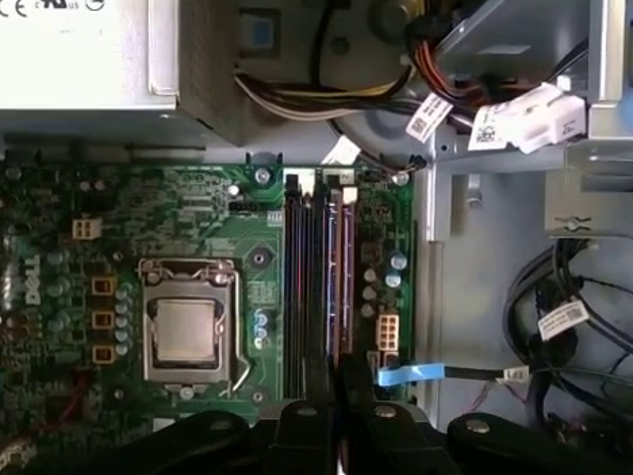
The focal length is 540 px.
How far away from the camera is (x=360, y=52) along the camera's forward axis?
0.28 meters

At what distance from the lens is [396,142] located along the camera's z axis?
28.9 centimetres

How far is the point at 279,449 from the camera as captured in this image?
9.8 centimetres

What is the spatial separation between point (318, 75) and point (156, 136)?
4.06 inches

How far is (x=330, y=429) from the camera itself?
11.2cm

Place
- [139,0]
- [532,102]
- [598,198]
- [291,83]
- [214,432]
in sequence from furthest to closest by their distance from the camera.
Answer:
[291,83] → [598,198] → [532,102] → [139,0] → [214,432]

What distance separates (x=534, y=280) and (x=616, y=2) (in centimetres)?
19.0

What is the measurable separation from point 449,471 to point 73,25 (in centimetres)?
13.2

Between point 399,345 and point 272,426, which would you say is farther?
point 399,345

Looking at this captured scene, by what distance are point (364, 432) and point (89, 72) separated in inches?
4.32

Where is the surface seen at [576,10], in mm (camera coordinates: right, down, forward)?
(81, -71, 166)

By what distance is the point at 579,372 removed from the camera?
11.96 inches

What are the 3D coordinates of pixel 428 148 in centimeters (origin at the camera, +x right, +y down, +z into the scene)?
(6.0, -4.8, 28.9)

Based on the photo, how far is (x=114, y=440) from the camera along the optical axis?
0.29 meters

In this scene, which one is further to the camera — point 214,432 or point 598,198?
point 598,198

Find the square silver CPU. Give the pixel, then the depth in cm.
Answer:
[187,333], 28.0 cm

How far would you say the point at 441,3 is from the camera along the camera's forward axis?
0.23 m

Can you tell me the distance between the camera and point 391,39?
0.28 m

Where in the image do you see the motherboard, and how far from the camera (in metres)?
(64, 219), 0.276 metres
